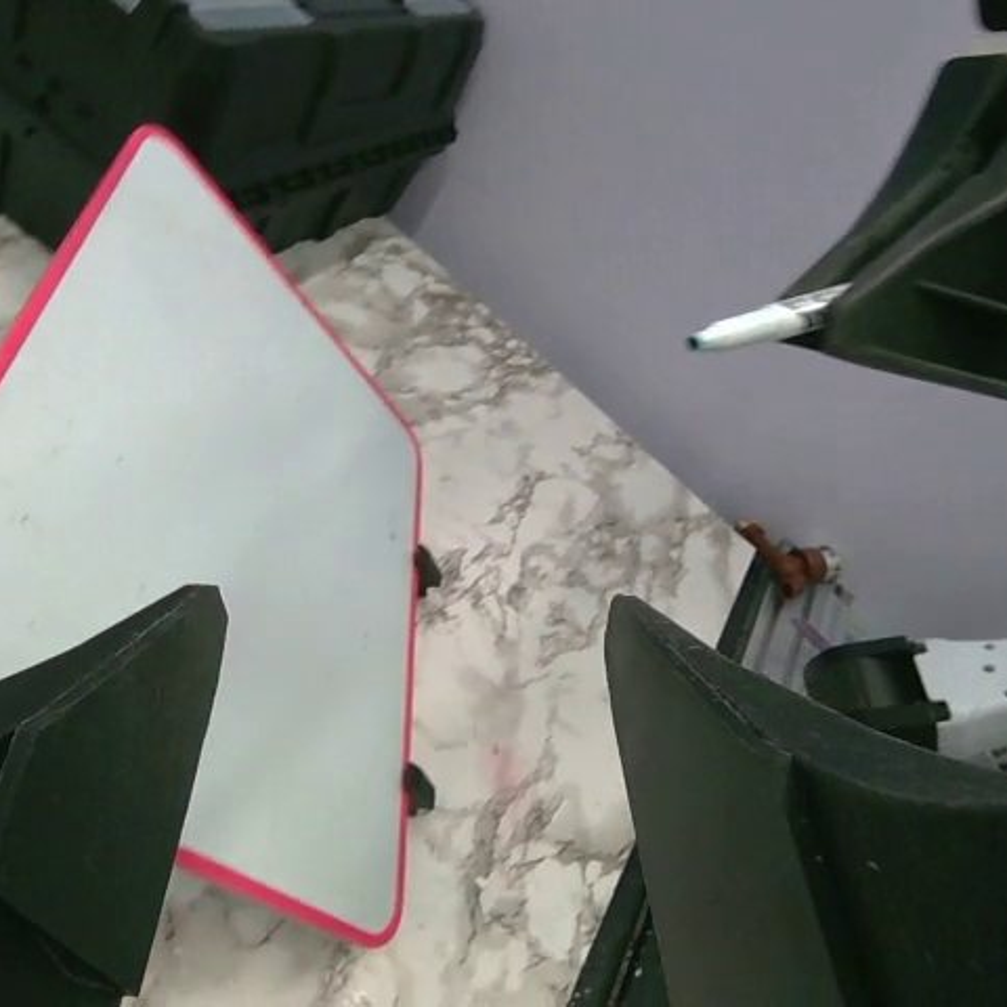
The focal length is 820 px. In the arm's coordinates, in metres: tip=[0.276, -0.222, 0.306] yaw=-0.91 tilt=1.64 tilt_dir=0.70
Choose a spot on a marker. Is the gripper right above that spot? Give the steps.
Marker: pixel (796, 315)
Spot straight below the gripper: (97, 997)
Gap right in the image ≈ 0.091 m
Gap up in the image ≈ 0.100 m
Image right, in the arm's axes = (cos(yaw), sin(yaw)) = (cos(-0.91), sin(-0.91)) = (0.614, -0.790)
Image up, in the arm's axes = (-sin(yaw), cos(yaw)) = (0.790, 0.614)
Move = gap right * image right + gap up * image up = 0.091 * (0.614, -0.790) + 0.100 * (0.790, 0.614) = (0.135, -0.010) m
New position = tip + move = (0.276, -0.222) + (0.135, -0.010) = (0.411, -0.232) m
Distance to move = sqrt(0.135^2 + (-0.010)^2) = 0.135 m
Lined up (within 0.02 m)? 0.135 >= 0.02, so no
